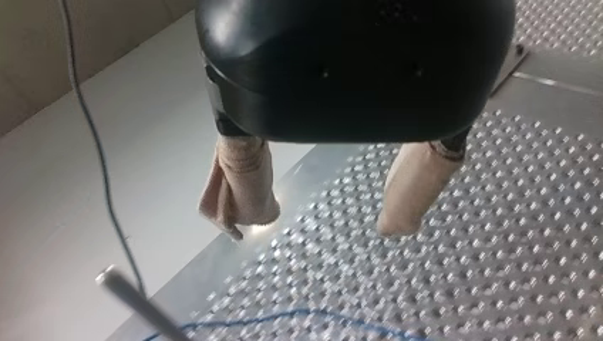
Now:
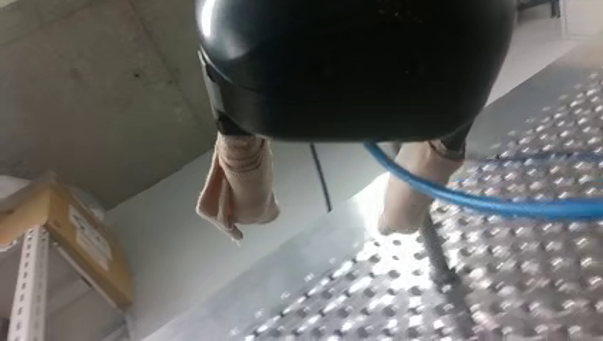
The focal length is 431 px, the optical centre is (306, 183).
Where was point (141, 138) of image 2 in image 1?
out of view
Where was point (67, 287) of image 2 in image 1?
out of view
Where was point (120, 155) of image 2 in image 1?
out of view
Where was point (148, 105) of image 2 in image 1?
out of view
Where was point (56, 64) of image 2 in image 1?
out of view
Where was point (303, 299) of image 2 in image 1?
out of view
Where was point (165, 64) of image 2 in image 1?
out of view
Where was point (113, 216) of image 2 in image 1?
out of view
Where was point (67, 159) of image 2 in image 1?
out of view
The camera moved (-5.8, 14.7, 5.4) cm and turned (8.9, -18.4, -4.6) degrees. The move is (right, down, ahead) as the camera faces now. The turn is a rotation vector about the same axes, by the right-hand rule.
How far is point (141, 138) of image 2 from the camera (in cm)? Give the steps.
Match in image 1: out of view, so can't triangulate
Estimated depth ≈ 227.0 cm
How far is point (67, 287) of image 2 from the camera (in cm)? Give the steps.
Match in image 1: out of view, so can't triangulate
Estimated depth ≈ 129.9 cm
